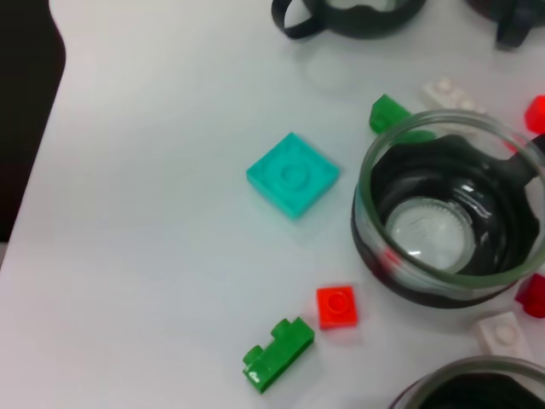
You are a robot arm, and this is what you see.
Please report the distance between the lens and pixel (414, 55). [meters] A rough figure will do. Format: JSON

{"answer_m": 0.29}

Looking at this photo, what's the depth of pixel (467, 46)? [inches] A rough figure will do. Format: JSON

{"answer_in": 11}

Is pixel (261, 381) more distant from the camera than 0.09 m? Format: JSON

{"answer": true}

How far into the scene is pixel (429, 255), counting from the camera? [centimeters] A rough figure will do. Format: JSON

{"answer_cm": 23}

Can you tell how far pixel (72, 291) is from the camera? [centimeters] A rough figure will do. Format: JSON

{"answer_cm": 23}

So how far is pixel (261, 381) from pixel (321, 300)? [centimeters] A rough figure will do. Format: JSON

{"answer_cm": 4}

